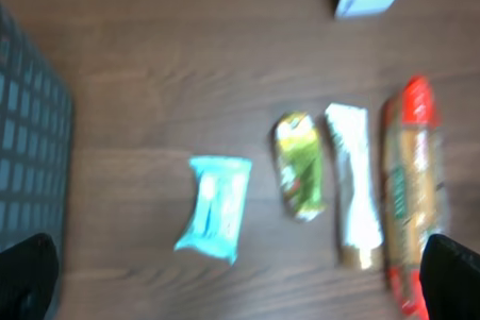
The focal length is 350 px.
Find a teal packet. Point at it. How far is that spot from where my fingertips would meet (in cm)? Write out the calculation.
Where the fingertips would meet: at (229, 254), depth ≈ 9.5 cm
Teal packet: at (209, 237), depth ≈ 44.8 cm
Ahead = object depth - fingertip depth = 44.8 - 9.5 = 35.3 cm
Right of the fingertips ≈ -3.0 cm
Down from the fingertips ≈ 10.3 cm
Total distance = sqrt(ahead^2 + right^2 + down^2) = sqrt(35.3^2 + (-3.0)^2 + 10.3^2) = 36.9 cm
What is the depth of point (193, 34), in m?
0.542
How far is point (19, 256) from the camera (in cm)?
7.8
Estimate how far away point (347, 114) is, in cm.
47.8
